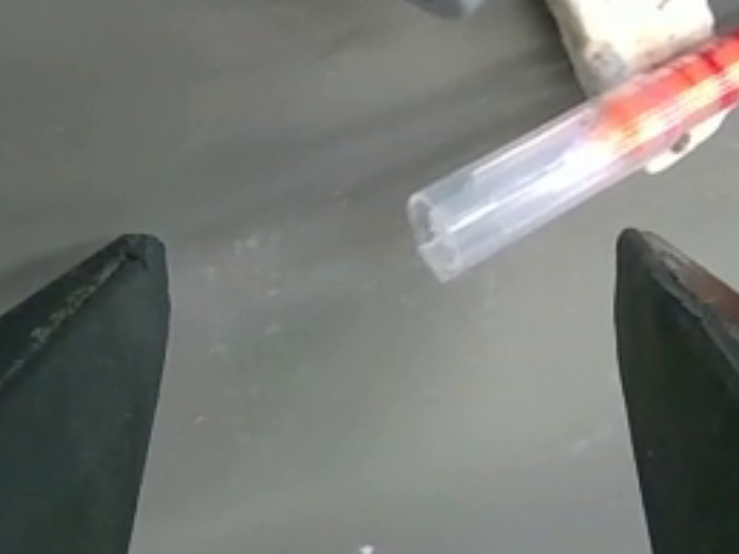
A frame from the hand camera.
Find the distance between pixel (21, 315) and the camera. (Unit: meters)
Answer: ~0.11 m
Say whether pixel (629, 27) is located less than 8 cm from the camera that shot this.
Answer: nope
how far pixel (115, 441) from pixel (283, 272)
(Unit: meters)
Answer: ~0.05 m
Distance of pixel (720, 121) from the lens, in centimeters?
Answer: ~17 cm
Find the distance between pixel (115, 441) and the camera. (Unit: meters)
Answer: ~0.13 m
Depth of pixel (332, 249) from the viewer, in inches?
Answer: ~7 in
